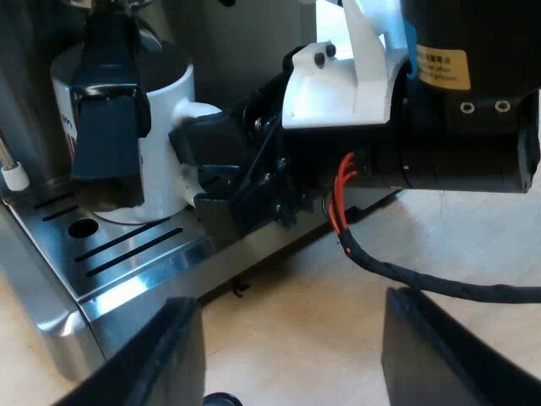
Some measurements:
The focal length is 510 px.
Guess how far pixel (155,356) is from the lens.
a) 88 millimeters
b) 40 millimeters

a

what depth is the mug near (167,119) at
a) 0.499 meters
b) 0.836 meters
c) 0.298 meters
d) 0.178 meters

c

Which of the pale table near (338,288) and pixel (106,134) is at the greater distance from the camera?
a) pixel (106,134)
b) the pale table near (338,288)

b

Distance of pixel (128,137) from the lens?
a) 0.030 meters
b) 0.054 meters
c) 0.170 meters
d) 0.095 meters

c

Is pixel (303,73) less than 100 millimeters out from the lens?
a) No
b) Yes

a

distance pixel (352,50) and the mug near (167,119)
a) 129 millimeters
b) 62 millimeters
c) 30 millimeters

a

